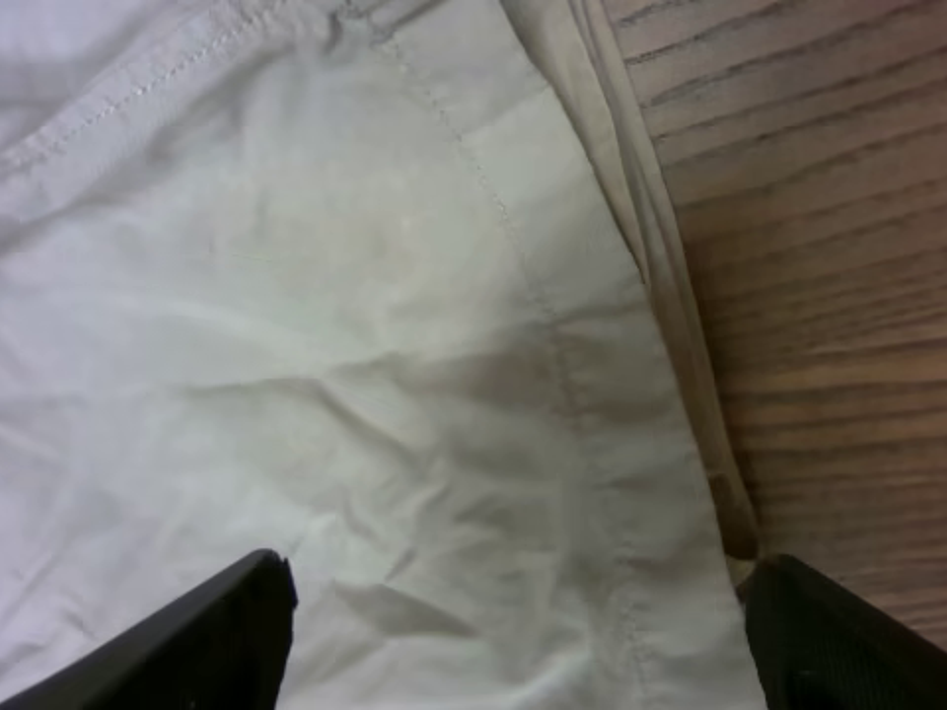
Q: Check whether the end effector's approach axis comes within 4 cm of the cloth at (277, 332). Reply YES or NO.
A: NO
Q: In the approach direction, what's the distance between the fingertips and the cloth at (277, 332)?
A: The cloth at (277, 332) is 11.7 cm ahead.
